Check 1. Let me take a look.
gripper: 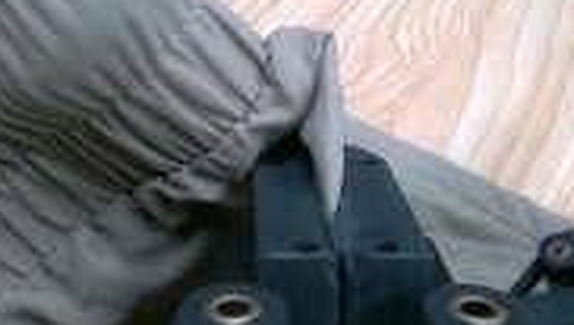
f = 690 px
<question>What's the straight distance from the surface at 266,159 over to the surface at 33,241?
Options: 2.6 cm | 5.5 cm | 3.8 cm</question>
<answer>5.5 cm</answer>
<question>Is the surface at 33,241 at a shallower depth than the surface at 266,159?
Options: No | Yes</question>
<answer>No</answer>
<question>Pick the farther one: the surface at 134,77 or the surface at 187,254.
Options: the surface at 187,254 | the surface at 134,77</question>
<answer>the surface at 187,254</answer>
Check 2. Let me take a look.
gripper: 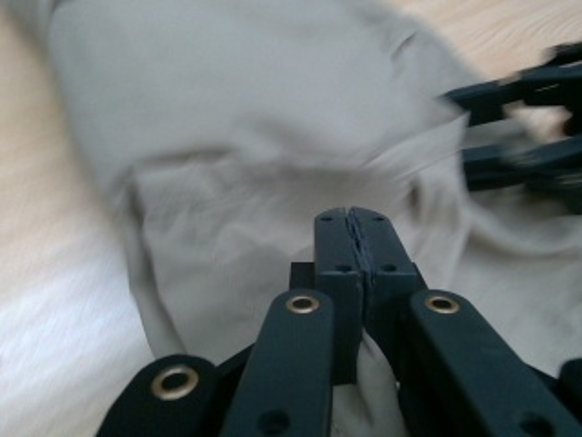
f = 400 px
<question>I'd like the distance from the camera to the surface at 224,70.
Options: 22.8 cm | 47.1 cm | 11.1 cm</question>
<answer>22.8 cm</answer>
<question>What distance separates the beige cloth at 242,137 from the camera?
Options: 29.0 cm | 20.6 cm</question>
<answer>20.6 cm</answer>
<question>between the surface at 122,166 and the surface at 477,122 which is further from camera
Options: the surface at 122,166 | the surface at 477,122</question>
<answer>the surface at 477,122</answer>
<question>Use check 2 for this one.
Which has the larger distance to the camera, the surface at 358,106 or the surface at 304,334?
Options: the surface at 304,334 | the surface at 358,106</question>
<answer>the surface at 358,106</answer>
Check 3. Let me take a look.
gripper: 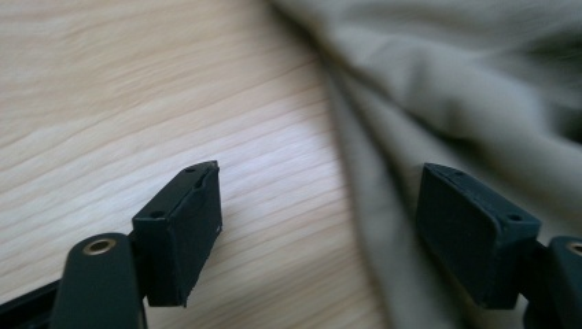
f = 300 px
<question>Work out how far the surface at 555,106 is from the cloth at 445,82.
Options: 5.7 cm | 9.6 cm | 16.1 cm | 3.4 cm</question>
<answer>5.7 cm</answer>
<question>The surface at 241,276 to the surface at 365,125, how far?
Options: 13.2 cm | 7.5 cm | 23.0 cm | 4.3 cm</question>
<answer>7.5 cm</answer>
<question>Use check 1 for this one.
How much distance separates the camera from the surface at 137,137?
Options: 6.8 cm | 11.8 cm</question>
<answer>11.8 cm</answer>
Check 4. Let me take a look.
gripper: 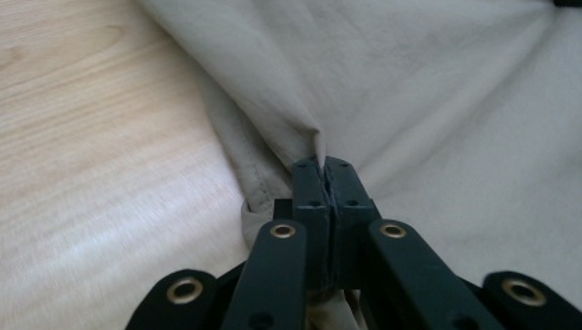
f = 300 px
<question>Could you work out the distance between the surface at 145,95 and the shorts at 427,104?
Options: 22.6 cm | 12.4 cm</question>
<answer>12.4 cm</answer>
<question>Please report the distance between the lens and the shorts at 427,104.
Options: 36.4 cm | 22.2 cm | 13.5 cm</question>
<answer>13.5 cm</answer>
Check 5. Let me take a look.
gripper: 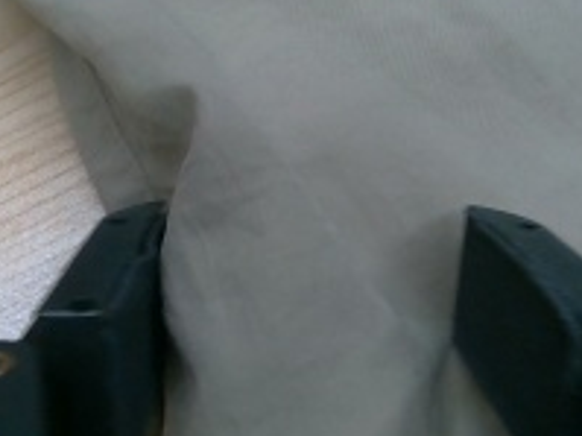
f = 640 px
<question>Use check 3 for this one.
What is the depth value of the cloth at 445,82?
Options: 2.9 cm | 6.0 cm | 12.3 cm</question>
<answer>12.3 cm</answer>
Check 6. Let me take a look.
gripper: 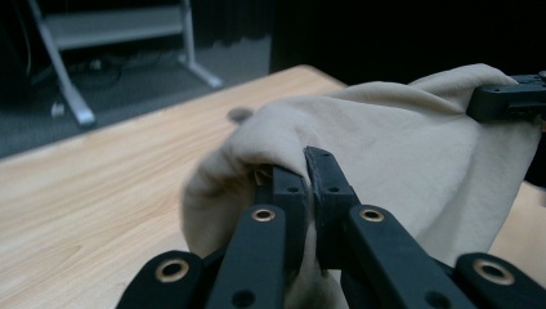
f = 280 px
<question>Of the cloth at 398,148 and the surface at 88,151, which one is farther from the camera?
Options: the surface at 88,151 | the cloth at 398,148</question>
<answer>the surface at 88,151</answer>
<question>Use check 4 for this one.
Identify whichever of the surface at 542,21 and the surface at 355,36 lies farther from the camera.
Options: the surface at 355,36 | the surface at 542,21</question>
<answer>the surface at 542,21</answer>
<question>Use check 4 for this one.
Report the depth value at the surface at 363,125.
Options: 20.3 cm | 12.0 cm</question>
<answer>12.0 cm</answer>
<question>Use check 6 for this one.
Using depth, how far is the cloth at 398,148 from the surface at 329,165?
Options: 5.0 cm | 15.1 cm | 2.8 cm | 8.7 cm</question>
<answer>8.7 cm</answer>
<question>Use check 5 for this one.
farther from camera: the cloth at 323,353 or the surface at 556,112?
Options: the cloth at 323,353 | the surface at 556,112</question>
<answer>the surface at 556,112</answer>
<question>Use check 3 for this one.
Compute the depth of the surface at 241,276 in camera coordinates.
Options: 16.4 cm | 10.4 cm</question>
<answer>10.4 cm</answer>
